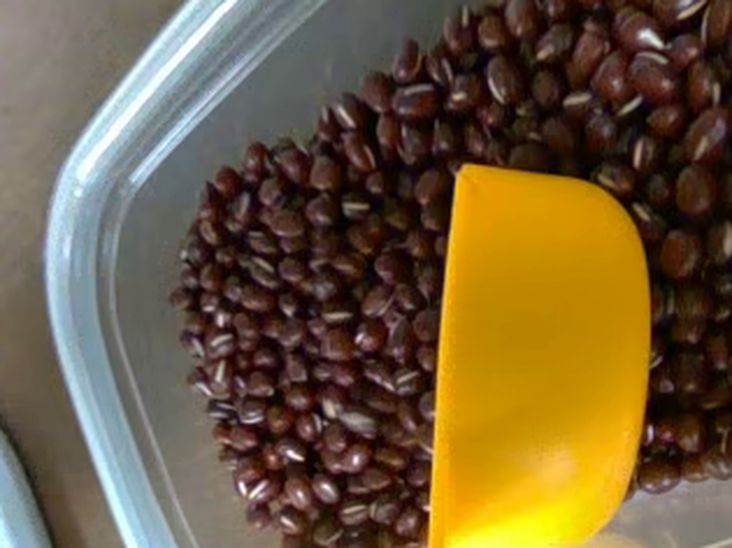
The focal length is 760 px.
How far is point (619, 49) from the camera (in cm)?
11.8
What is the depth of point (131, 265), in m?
0.166
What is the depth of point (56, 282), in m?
0.162
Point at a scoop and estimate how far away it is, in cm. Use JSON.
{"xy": [544, 312], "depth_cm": 10.2}
